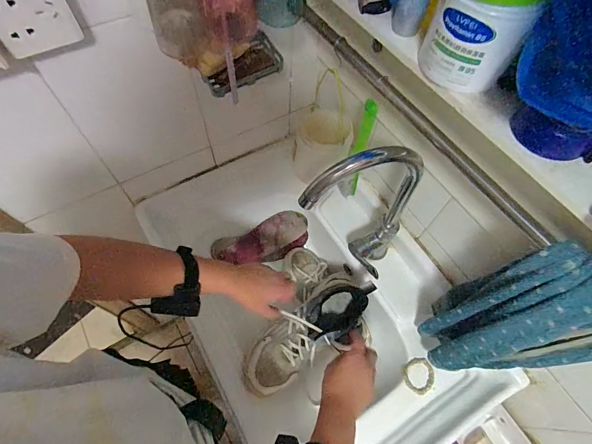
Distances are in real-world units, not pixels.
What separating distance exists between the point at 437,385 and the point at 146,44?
748 mm

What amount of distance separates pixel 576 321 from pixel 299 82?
620 millimetres

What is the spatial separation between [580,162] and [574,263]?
3.93 inches

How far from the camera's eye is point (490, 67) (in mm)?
331

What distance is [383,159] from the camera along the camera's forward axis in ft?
1.396

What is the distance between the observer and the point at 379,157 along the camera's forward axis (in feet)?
1.386

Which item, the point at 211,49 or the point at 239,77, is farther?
the point at 239,77

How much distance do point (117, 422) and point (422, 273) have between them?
0.569 metres

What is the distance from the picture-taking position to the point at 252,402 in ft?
2.080

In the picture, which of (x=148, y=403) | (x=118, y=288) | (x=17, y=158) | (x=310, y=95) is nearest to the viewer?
(x=148, y=403)

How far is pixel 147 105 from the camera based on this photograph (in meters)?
0.594

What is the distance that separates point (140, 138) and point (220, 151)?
17.0 centimetres

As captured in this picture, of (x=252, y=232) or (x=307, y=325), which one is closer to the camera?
(x=307, y=325)

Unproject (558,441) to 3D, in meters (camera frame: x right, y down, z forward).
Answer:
(0.460, 0.385, 0.602)

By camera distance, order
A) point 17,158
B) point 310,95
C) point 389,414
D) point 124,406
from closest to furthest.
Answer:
point 124,406, point 17,158, point 389,414, point 310,95

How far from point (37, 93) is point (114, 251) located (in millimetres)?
258

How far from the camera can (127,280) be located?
41.8cm

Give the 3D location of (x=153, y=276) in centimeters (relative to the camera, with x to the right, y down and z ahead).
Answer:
(-18.2, 7.0, 43.6)

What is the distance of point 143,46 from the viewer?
498mm

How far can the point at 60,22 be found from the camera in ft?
1.316

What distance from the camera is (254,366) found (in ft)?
1.995

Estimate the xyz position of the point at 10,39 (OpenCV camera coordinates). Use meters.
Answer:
(-0.321, -0.206, 0.384)
